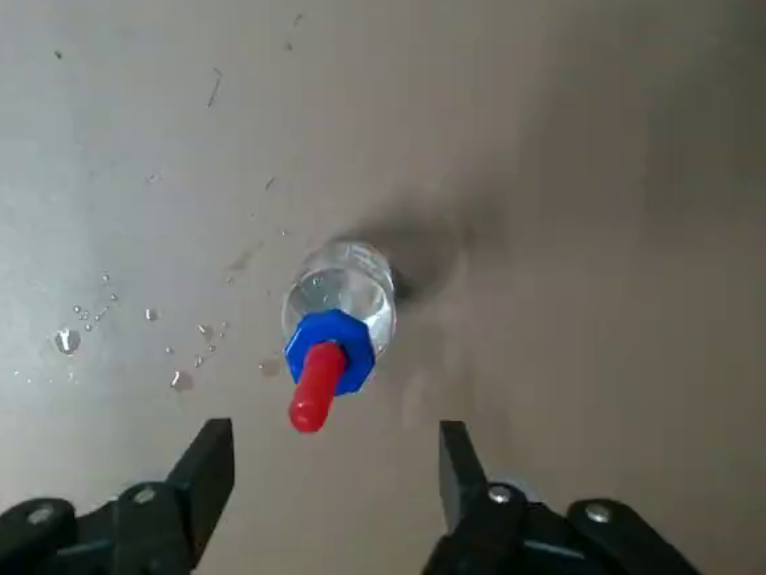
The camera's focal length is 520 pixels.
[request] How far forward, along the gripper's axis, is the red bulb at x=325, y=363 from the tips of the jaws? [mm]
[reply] 36 mm in the pointing direction.
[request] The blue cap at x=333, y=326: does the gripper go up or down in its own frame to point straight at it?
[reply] The gripper should go up.
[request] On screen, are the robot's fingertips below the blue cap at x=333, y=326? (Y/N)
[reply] Y.
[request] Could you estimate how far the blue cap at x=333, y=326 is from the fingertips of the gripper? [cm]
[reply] That's about 5.4 cm.
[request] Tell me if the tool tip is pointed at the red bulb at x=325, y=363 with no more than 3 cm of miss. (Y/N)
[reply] Y
